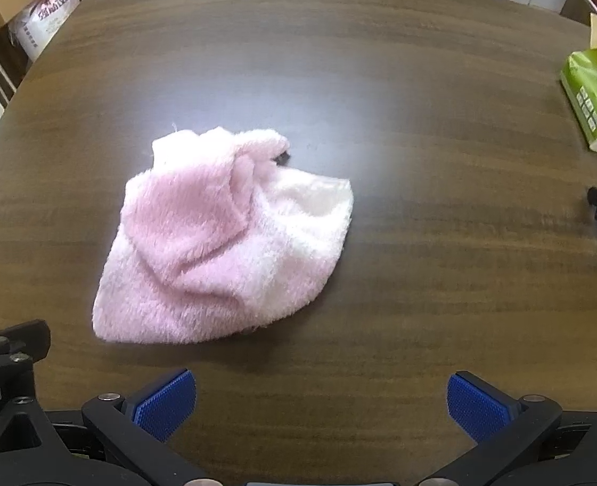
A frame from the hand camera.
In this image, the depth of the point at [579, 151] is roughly 38 centimeters.
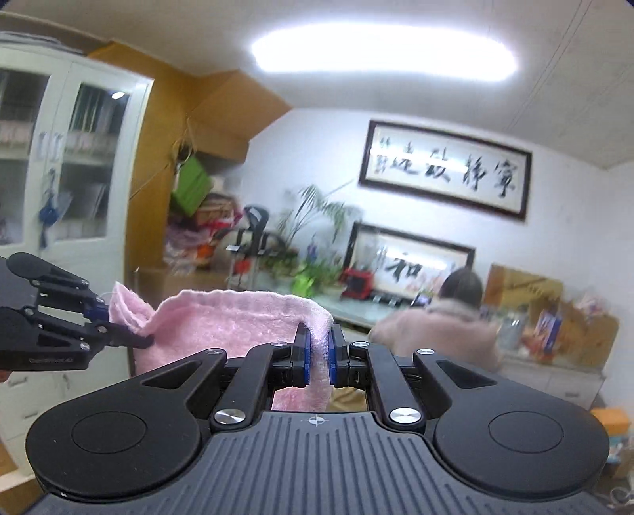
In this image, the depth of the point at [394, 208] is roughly 204 centimeters.
